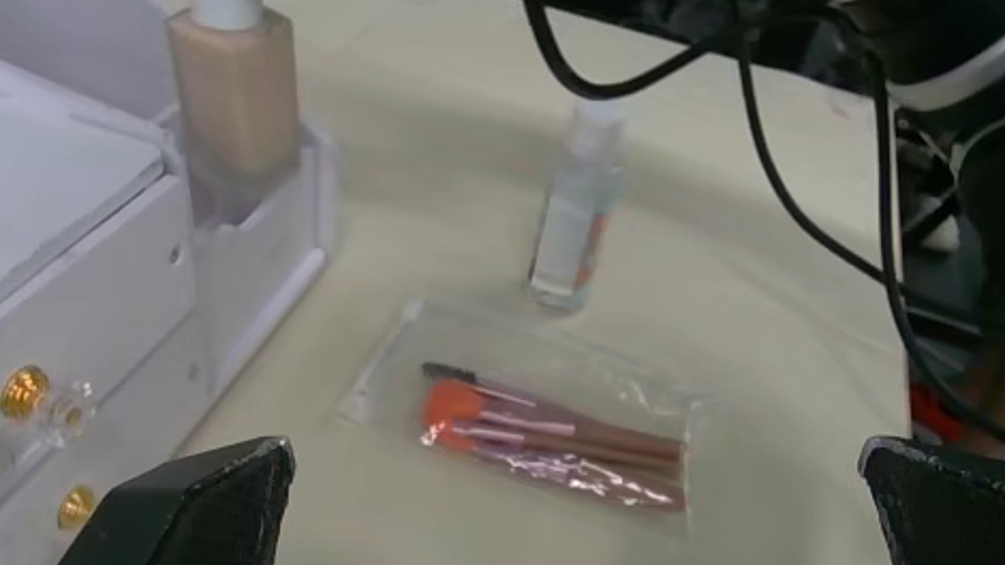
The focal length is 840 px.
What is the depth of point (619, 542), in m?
0.328
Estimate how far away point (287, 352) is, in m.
0.383
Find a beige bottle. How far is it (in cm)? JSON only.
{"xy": [229, 43], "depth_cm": 29.5}
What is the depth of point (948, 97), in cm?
29.4
